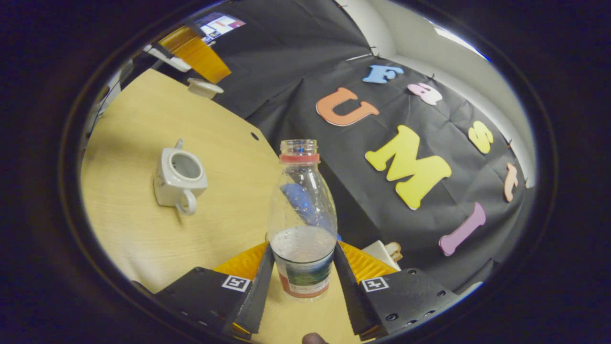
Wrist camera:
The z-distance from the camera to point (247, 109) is 0.786 metres.
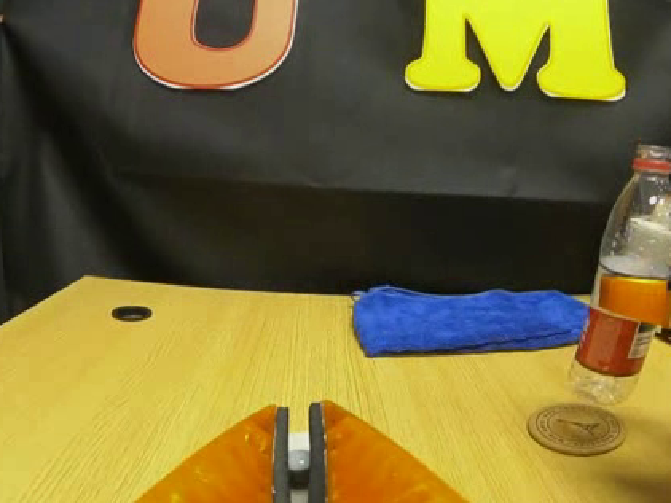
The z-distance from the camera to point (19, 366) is 0.394 metres.
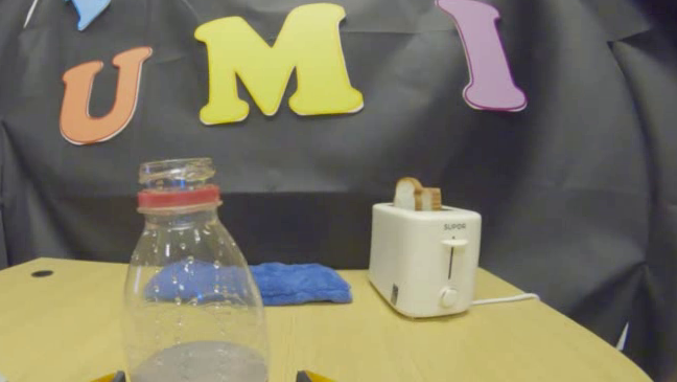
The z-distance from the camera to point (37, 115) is 0.657 metres.
